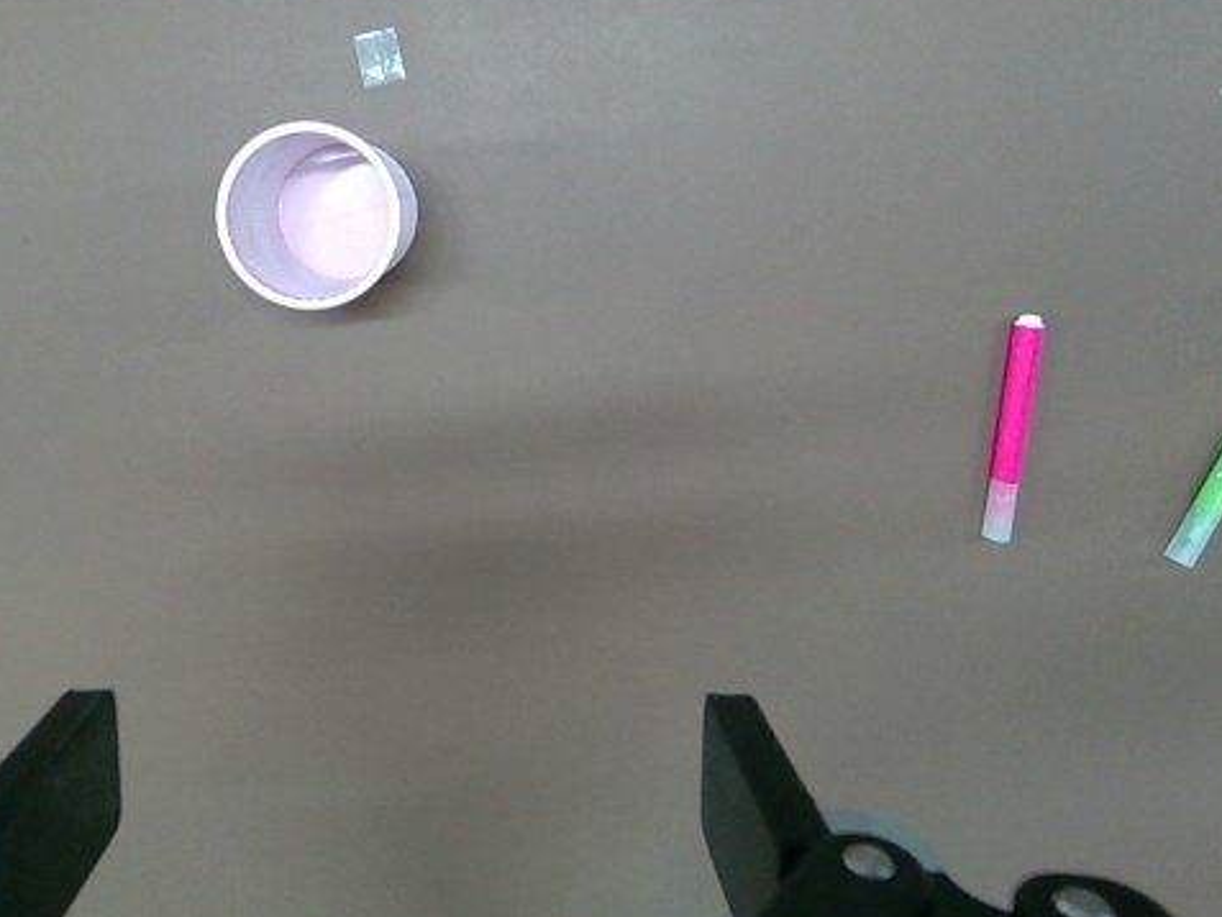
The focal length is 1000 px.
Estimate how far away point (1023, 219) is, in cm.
54.5
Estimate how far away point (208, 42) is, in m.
0.55
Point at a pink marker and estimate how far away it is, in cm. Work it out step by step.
Position in the image: (1023, 357)
Opposite edges: (997, 542), (1030, 316)
Size in pixels = √((1030 − 997)² + (542 − 316)²) = 228 px
Physical size ≈ 13.2 cm
Depth = focal length × physical size / size in pixels = 1000 × 13.2 / 228 = 57.9 cm
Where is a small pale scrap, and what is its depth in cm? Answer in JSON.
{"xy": [375, 47], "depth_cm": 54.8}
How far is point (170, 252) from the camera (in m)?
0.57
